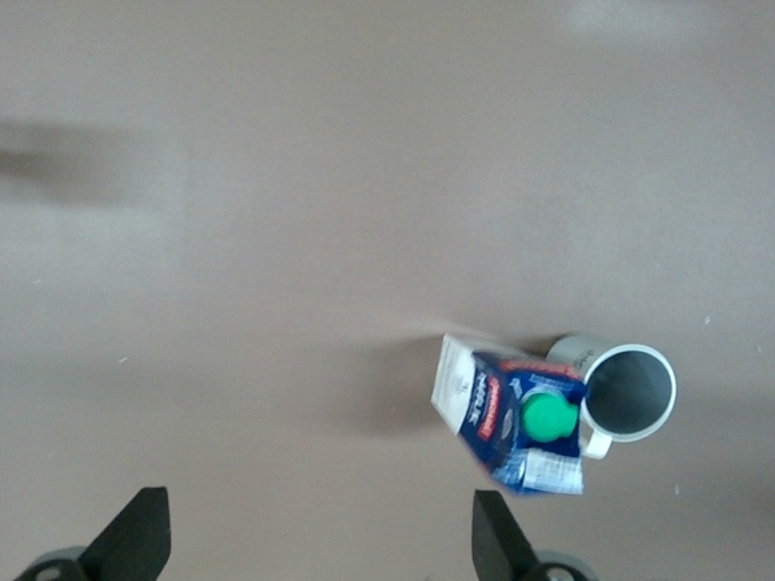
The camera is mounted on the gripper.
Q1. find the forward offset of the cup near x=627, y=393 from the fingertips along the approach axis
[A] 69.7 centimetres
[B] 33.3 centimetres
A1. [B] 33.3 centimetres

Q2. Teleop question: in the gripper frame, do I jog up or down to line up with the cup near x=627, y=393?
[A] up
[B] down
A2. [B] down

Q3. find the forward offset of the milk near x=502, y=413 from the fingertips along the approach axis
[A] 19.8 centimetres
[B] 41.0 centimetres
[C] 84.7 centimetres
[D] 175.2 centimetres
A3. [A] 19.8 centimetres

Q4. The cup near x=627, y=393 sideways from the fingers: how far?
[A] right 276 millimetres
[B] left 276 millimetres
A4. [A] right 276 millimetres

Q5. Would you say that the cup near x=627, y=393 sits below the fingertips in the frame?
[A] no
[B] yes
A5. [A] no

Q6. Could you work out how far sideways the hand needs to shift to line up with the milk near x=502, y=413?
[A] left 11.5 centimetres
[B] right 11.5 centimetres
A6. [B] right 11.5 centimetres

